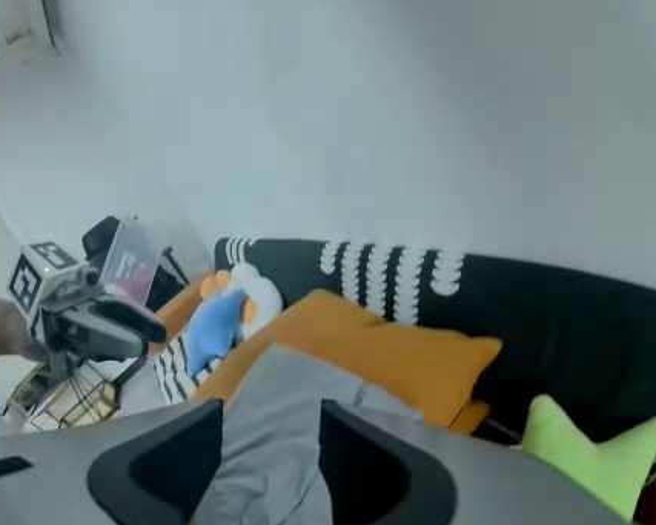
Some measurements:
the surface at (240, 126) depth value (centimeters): 53
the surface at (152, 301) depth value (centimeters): 133
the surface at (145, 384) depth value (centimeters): 137
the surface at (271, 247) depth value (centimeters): 75
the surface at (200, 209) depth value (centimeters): 108
